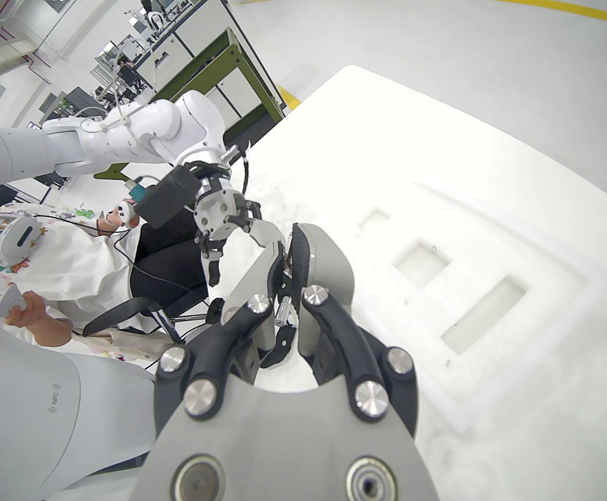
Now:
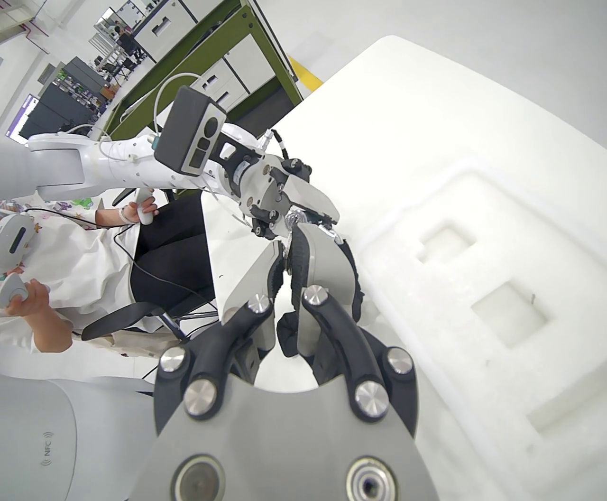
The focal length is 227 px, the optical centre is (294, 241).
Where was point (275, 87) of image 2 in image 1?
[262, 112]
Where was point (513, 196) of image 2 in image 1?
[437, 179]
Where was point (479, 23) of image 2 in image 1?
[444, 50]
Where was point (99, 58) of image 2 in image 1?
[100, 88]
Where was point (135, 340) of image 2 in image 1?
[132, 341]
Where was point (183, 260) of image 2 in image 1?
[179, 260]
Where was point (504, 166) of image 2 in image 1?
[431, 158]
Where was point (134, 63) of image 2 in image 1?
[134, 93]
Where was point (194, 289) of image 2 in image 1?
[189, 287]
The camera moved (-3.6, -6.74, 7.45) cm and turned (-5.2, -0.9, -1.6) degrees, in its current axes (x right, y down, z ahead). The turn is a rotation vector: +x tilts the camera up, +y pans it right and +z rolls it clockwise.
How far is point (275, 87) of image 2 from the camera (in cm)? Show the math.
Same point in image 1: (262, 112)
Lens distortion: small
With the camera's turn undone = (262, 112) rotated by (5.2, 0.9, 1.6) degrees = (268, 83)
Parallax in x = 268 - 275 = -7 px, too small to triangulate
Depth by eye ≈ 105.9 cm
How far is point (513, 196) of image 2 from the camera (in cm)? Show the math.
Same point in image 1: (437, 179)
Lens distortion: too large to triangulate
Depth by eye ≈ 25.7 cm
